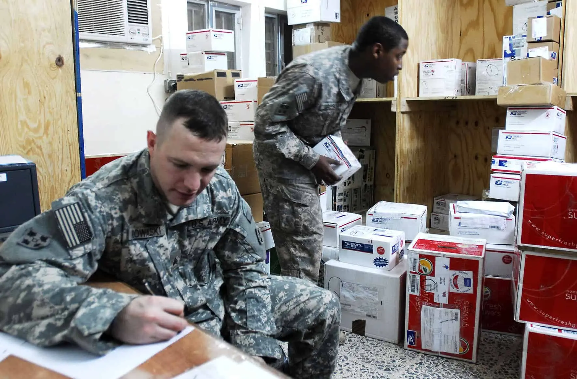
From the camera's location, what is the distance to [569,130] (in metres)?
2.92

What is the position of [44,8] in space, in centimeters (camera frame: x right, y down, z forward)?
(-101, -74, 188)

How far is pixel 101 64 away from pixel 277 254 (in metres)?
2.06

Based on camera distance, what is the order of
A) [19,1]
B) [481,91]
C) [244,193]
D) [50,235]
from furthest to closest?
[481,91] → [244,193] → [19,1] → [50,235]

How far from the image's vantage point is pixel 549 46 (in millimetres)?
2488

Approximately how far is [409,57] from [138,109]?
201 cm

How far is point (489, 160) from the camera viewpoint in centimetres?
367

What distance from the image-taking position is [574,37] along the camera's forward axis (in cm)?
256

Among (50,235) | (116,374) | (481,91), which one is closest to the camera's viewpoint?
(116,374)

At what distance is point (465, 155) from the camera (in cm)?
379

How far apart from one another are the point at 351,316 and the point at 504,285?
720 mm

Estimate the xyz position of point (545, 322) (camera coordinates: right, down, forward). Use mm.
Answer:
(925, 477, 1648)

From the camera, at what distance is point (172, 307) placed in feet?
2.57

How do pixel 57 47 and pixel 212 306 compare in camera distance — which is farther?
pixel 57 47

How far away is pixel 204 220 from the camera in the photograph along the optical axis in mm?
1103

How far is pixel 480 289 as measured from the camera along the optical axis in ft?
6.09

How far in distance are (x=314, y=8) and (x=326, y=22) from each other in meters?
0.18

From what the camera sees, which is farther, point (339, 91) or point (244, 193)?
point (244, 193)

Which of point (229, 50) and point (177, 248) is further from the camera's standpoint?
point (229, 50)

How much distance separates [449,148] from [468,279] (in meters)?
2.21

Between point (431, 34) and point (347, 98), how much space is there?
1812 millimetres

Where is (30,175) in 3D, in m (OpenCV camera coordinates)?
(-0.98, -0.05, 1.73)

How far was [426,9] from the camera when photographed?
3.30 m
